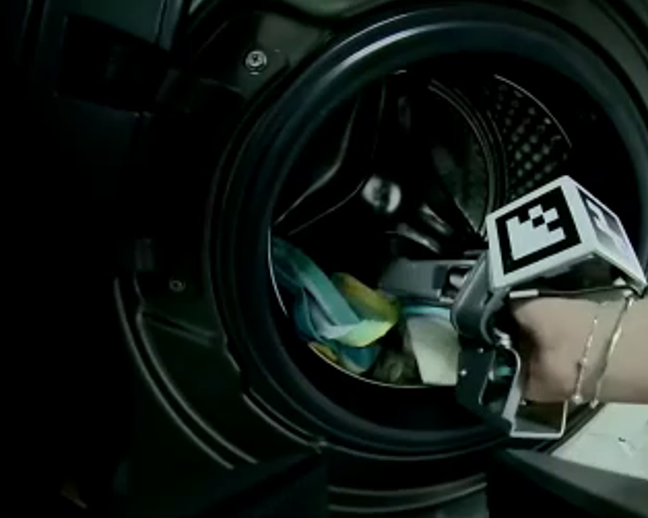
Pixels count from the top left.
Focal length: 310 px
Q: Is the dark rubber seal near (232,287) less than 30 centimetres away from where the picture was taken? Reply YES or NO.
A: YES
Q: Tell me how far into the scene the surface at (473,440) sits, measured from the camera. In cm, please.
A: 25.4 centimetres
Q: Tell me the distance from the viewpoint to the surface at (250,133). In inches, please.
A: 6.6 inches
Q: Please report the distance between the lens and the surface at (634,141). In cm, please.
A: 15.6 centimetres
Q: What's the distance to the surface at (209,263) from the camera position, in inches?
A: 7.6 inches
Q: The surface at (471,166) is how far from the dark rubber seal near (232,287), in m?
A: 0.560 metres
